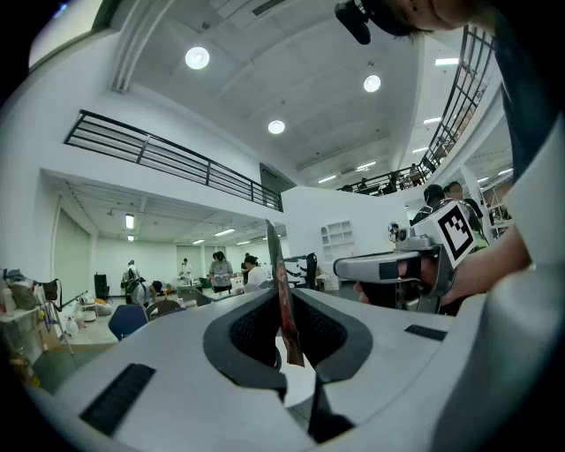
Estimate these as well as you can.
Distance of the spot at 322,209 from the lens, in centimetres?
487.8 centimetres

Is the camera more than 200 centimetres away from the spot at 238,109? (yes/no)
yes

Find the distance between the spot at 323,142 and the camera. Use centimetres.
633.9 centimetres

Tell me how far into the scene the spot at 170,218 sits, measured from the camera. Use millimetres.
3611 millimetres

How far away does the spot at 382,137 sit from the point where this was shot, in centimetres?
573.3 centimetres

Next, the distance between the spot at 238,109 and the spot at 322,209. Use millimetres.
5096 millimetres

